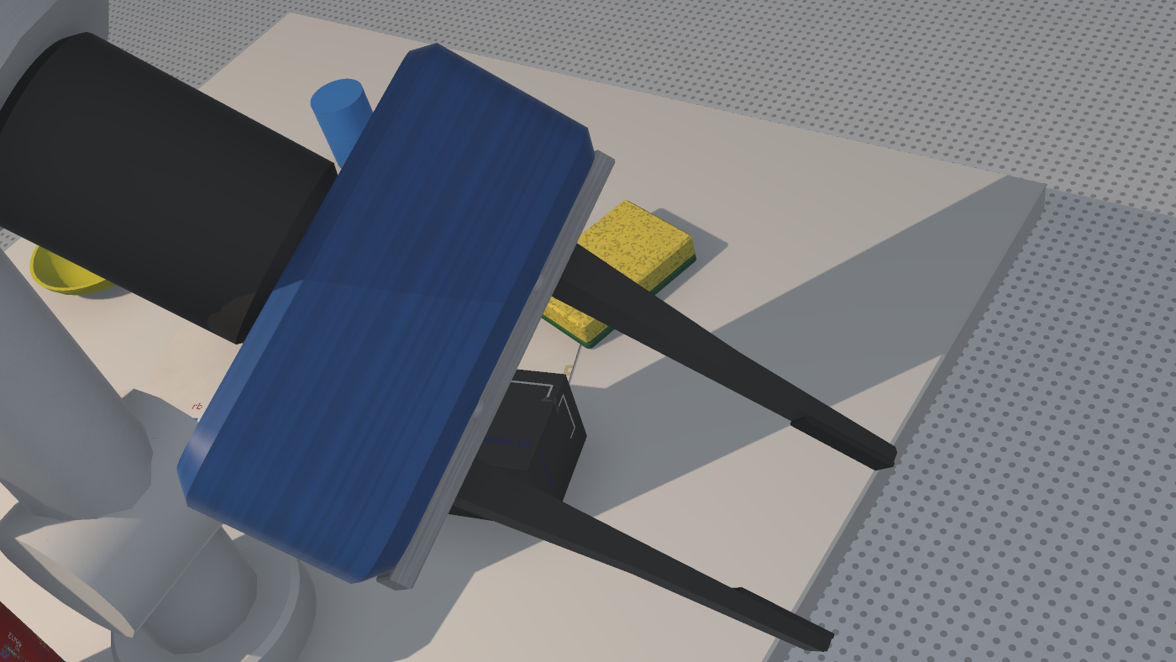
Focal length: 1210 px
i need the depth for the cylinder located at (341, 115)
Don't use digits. One hundred one centimetres
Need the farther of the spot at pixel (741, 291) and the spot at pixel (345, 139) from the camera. The spot at pixel (345, 139)
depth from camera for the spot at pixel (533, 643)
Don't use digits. Seventy centimetres
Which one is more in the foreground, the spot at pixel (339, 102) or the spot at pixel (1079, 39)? The spot at pixel (339, 102)
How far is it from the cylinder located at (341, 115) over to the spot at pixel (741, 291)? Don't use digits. Thirty-eight centimetres
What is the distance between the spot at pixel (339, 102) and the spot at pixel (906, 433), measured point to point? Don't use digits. Fifty-four centimetres
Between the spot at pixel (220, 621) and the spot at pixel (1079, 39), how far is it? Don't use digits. One hundred ninety-eight centimetres
